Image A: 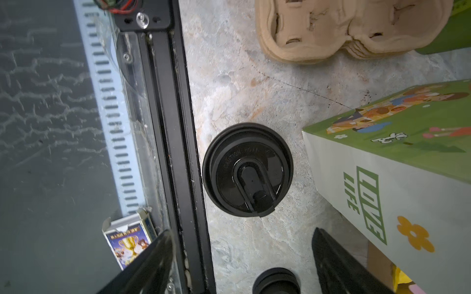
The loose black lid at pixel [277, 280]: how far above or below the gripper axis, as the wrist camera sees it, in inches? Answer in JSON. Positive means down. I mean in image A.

{"down_in": 9.8}

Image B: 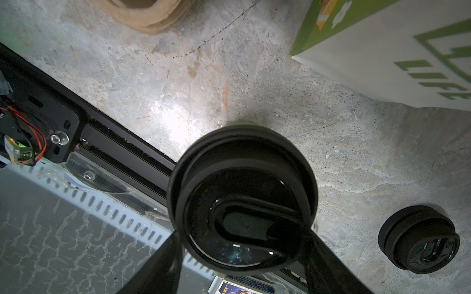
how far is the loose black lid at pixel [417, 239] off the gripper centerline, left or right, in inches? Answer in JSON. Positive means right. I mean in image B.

{"right_in": 8.7}

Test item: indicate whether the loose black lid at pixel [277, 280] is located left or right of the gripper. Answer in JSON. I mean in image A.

{"value": "right"}

